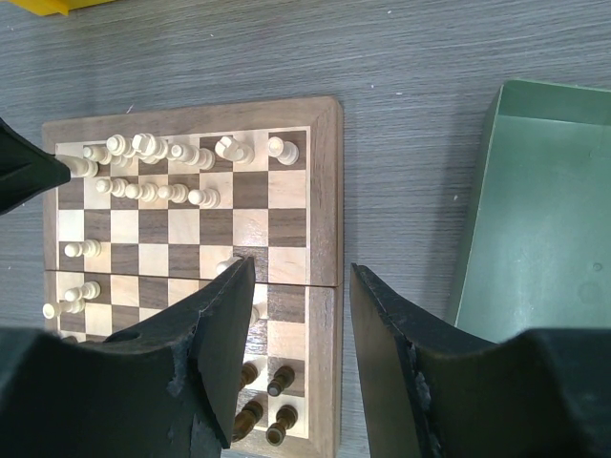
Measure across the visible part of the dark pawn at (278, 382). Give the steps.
Actual size ≈ 2.7 cm
Edge pixels: (268, 393), (292, 369)
Size in pixels = √((292 - 268)² + (393 - 369)²) = 34 px
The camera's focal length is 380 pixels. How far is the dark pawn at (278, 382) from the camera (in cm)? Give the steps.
Depth = focal length · actual size / size in pixels = 380 · 2.7 / 34 = 30.2 cm
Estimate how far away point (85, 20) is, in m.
0.365
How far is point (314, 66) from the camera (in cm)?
30.4
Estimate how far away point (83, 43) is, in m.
0.367
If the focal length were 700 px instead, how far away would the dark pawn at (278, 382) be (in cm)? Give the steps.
Depth = focal length · actual size / size in pixels = 700 · 2.7 / 34 = 55.6 cm
